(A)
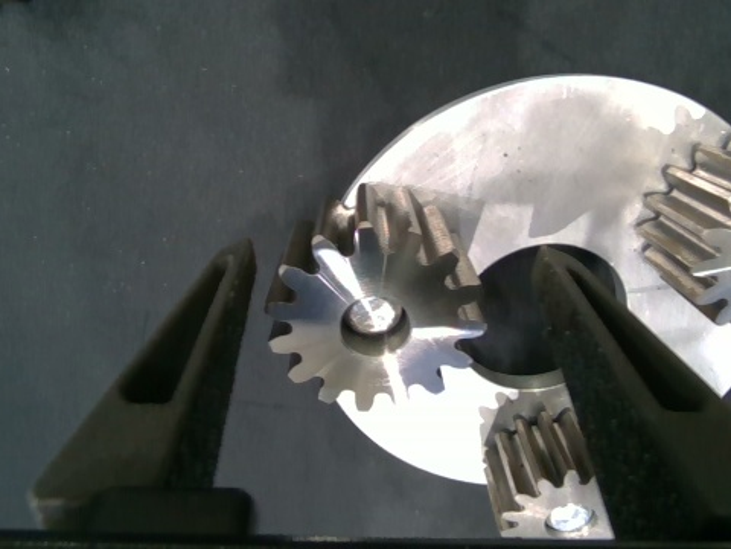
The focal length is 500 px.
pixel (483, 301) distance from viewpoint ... 151mm
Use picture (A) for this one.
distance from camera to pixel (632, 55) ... 128mm
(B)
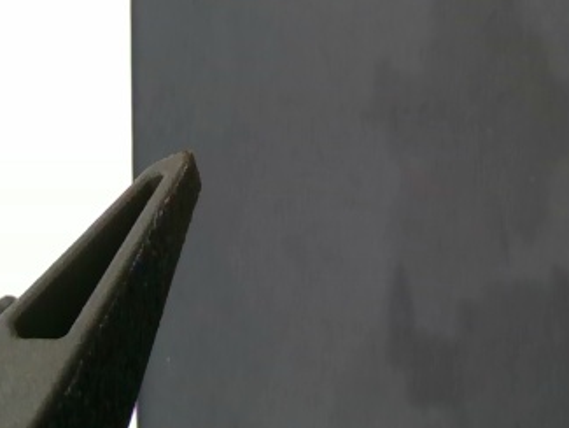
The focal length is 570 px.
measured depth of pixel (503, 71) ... 368mm
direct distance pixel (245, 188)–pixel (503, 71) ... 204mm
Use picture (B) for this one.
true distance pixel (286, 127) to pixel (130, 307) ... 343mm
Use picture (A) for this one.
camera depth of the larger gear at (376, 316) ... 121mm
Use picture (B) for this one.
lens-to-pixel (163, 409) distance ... 442mm
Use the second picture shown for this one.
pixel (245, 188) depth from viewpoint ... 433mm
